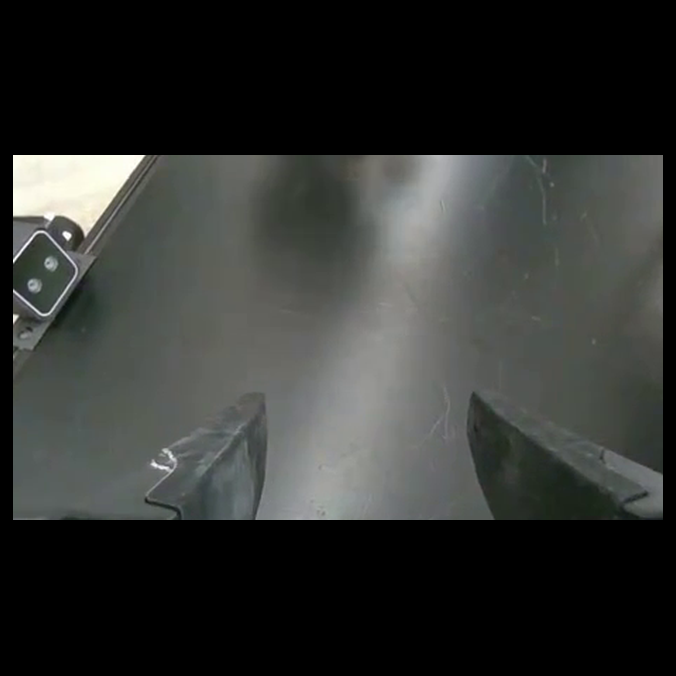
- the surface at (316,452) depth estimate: 26 cm
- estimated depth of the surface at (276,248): 33 cm
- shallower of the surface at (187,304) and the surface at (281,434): The surface at (281,434)
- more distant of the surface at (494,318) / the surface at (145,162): The surface at (145,162)
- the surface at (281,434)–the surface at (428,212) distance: 20 cm
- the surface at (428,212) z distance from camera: 35 cm
